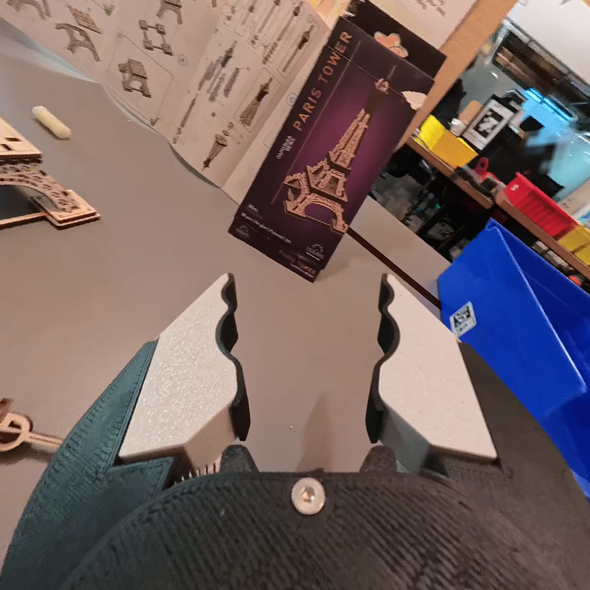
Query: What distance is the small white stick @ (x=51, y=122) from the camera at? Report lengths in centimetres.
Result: approximately 22.0 cm
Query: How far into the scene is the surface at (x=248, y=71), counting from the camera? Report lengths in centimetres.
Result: approximately 25.1 cm
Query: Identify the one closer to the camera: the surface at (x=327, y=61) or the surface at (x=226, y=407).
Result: the surface at (x=226, y=407)
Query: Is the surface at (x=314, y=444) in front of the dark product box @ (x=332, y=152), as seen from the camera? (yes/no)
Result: yes
